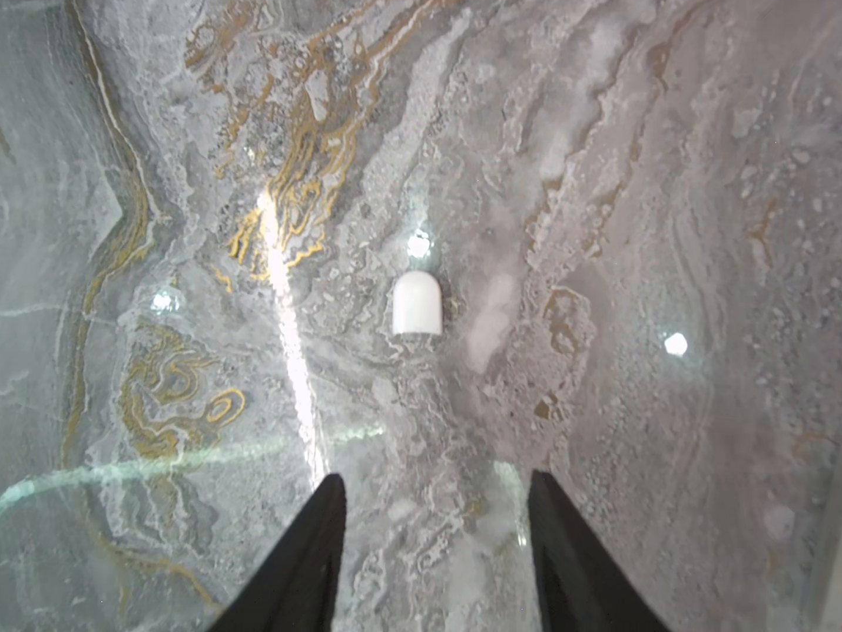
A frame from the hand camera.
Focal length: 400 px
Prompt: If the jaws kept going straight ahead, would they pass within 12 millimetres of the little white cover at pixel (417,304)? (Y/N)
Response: N.

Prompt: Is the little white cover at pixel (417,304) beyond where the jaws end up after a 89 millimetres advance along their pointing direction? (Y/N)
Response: N.

